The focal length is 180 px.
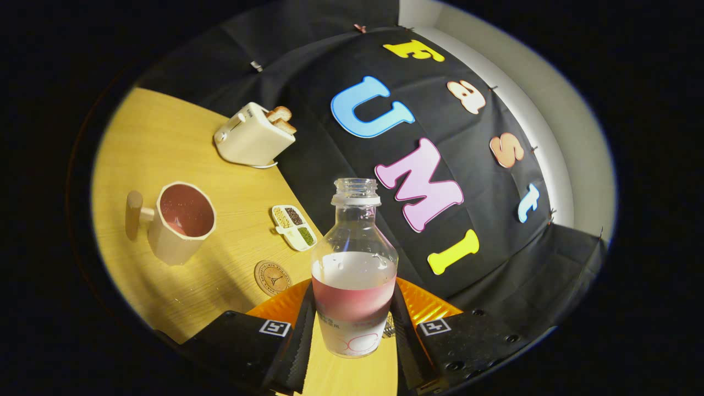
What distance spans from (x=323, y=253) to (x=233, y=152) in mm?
448

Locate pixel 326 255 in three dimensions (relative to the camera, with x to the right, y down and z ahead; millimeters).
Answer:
(-18, 34, 102)

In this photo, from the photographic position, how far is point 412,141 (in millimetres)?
659

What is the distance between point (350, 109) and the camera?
0.644 metres

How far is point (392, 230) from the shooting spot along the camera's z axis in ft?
2.358

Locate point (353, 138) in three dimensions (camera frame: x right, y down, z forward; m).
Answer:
(-0.015, -0.297, 0.662)

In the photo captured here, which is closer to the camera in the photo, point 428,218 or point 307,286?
point 307,286

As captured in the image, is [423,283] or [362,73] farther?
[423,283]

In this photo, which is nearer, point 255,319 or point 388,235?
point 255,319

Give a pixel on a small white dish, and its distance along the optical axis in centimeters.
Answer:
(293, 227), 47.1 centimeters

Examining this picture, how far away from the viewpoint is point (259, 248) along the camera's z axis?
0.325 m

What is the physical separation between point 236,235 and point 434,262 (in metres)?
0.778

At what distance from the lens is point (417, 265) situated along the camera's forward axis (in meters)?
0.745

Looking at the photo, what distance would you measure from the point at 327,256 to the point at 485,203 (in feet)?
2.828

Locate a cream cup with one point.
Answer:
[179, 223]

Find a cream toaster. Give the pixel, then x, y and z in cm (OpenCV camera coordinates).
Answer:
(253,136), at (-26.3, -19.9, 37.1)

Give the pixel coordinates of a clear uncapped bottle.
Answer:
(354,264)

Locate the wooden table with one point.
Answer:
[165, 143]

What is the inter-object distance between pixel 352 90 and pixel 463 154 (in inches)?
22.94

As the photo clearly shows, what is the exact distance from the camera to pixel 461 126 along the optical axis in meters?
0.647

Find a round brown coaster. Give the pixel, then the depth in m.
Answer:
(273, 278), 0.295 m

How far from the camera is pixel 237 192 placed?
0.382 metres

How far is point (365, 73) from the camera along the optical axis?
615 millimetres
